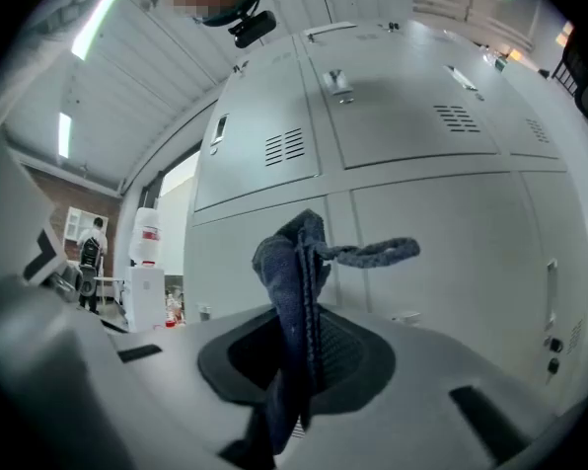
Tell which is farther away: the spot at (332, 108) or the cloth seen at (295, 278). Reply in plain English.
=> Given the spot at (332, 108) and the cloth seen at (295, 278), the farther one from the lens is the spot at (332, 108).
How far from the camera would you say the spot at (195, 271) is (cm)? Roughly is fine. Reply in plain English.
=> Looking through the camera, the spot at (195, 271) is about 24 cm away.
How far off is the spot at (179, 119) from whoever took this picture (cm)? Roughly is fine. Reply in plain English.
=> In this image, the depth of the spot at (179, 119) is roughly 139 cm.
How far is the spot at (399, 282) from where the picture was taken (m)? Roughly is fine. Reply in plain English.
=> The spot at (399, 282) is at a depth of 0.13 m.
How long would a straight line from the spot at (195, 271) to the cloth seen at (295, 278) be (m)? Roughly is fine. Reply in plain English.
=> The distance from the spot at (195, 271) to the cloth seen at (295, 278) is 0.24 m.
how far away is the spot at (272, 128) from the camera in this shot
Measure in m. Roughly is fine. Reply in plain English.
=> The spot at (272, 128) appears at a camera distance of 0.23 m.
